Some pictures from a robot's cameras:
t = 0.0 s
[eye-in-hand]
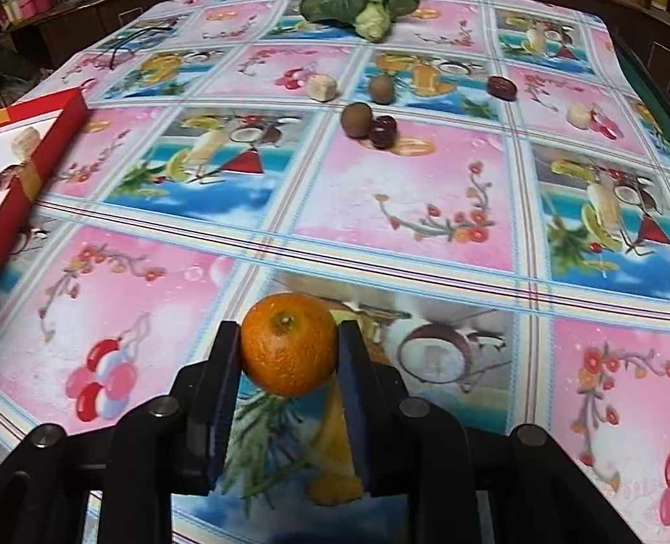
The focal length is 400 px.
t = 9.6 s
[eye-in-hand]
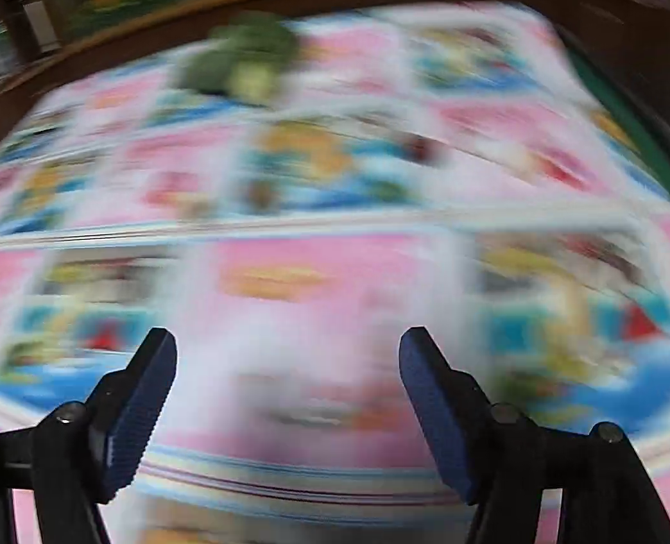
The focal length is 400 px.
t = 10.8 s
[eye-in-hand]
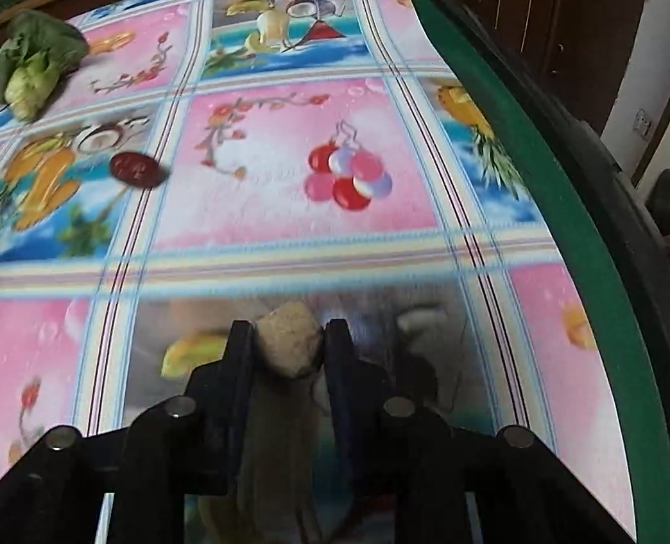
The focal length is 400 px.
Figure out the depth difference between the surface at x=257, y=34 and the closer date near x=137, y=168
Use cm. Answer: about 10.0 centimetres
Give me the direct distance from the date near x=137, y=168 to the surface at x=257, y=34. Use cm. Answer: about 17.4 centimetres
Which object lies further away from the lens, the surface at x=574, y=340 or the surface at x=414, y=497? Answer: the surface at x=574, y=340
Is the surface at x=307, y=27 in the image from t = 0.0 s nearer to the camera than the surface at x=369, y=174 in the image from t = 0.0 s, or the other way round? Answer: the surface at x=369, y=174 in the image from t = 0.0 s
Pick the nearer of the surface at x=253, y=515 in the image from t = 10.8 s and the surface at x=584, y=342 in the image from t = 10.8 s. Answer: the surface at x=253, y=515 in the image from t = 10.8 s
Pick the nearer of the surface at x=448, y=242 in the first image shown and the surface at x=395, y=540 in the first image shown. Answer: the surface at x=395, y=540 in the first image shown
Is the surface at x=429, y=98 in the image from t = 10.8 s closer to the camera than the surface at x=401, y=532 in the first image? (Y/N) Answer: N
